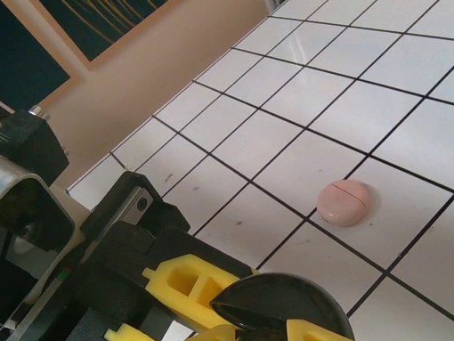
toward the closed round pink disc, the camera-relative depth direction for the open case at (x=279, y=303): farther
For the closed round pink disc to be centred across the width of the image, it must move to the left.
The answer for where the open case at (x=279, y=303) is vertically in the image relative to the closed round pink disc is down.
